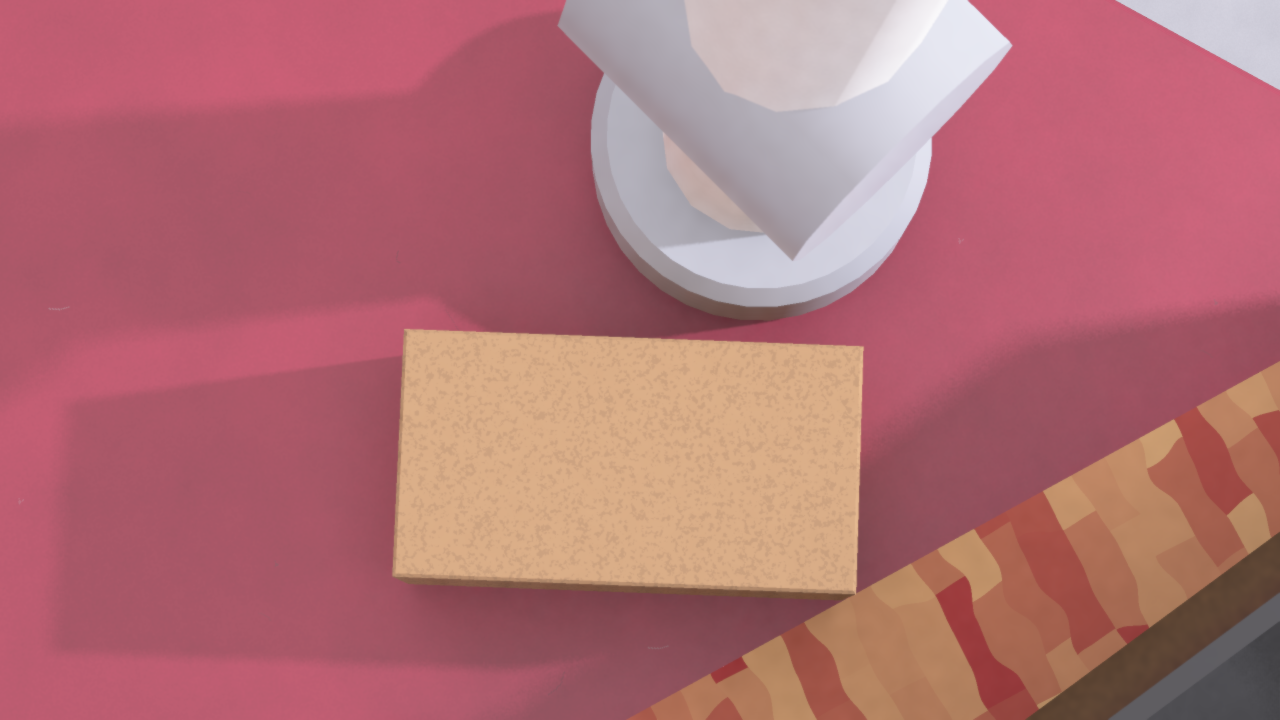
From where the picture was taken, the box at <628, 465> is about 27.4 inches away.
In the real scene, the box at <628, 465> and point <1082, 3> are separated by 7.0 inches, point to point.
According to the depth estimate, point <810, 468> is 27.4 inches from the camera.
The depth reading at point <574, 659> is 29.2 inches.
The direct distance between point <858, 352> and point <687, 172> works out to 2.4 inches.
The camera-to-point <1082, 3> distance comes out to 29.9 inches.
